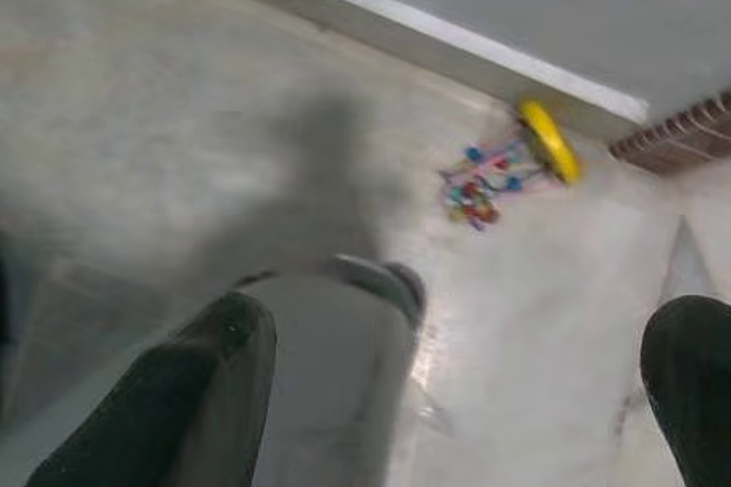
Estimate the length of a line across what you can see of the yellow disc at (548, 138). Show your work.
Actual span ≈ 8.3 cm
Opposite edges: (524, 100), (575, 180)
Apparent span = √((575 - 524)² + (180 - 100)²) = 95 px
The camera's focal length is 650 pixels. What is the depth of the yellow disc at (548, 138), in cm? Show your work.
Distance from the camera = focal length · actual span / apparent span = 650 · 8.3 / 95 = 56.8 cm
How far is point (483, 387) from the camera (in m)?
0.64
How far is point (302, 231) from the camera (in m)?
0.63
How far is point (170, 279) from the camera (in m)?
0.63
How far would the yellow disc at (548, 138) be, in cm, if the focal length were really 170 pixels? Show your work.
Distance from the camera = focal length · actual span / apparent span = 170 · 8.3 / 95 = 14.9 cm
